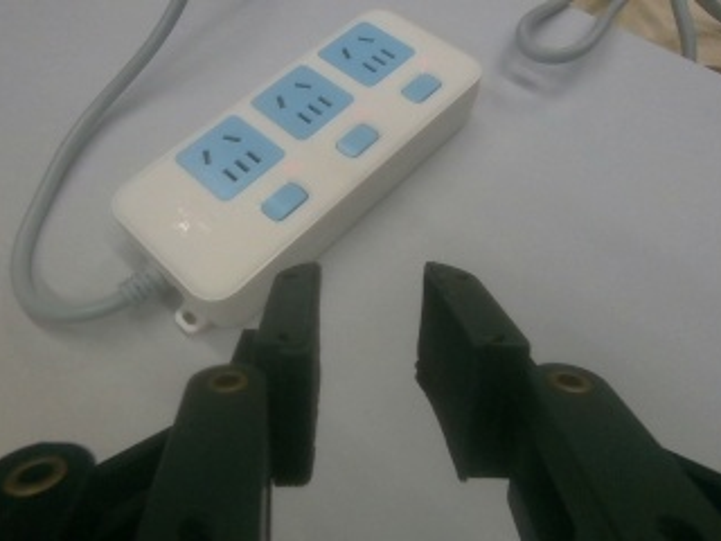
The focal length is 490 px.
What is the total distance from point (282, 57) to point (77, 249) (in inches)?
5.93

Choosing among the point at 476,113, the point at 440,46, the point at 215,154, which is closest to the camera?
the point at 215,154

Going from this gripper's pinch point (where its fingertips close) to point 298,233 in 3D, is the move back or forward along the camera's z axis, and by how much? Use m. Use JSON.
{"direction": "forward", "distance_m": 0.072}

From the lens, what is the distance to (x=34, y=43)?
0.899 feet

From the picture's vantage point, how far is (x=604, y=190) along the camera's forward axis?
234 mm

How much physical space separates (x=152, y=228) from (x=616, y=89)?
0.243 metres

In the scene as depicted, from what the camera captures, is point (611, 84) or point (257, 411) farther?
point (611, 84)

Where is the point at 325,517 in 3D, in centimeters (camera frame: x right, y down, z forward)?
(-1.2, 8.5, 16.7)

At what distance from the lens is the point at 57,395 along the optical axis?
0.182m

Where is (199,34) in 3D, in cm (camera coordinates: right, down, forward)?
(-9.4, -13.8, 28.0)

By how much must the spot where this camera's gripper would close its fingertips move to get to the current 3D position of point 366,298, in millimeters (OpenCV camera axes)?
(1, 5, 92)

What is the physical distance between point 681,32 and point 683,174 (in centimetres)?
11.1

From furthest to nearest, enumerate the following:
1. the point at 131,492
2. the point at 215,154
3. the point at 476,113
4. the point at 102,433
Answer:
1. the point at 476,113
2. the point at 215,154
3. the point at 102,433
4. the point at 131,492

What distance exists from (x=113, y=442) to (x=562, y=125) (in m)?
0.249

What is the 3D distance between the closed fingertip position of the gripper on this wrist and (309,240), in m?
0.085

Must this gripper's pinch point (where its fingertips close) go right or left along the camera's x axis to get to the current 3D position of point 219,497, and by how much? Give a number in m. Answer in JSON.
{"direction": "left", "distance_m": 0.016}

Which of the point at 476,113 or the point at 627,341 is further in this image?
the point at 476,113

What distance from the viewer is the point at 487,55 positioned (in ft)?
0.904

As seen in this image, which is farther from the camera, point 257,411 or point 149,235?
point 149,235

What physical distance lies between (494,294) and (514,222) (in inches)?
1.51

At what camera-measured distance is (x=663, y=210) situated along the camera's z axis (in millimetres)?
231

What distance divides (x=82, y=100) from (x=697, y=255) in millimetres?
309

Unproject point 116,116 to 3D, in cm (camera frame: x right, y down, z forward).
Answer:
(-12.9, -8.1, 24.9)

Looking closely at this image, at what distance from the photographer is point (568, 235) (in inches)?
8.76

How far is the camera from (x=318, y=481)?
172mm

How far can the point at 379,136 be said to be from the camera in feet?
0.680

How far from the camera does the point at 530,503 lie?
0.068 metres
